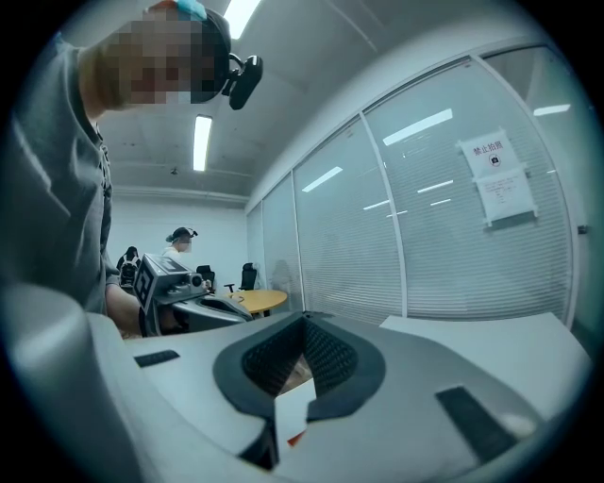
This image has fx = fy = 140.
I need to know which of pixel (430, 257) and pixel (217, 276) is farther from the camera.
pixel (217, 276)

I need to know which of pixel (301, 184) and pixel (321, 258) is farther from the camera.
pixel (301, 184)

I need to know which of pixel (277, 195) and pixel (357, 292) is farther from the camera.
pixel (277, 195)

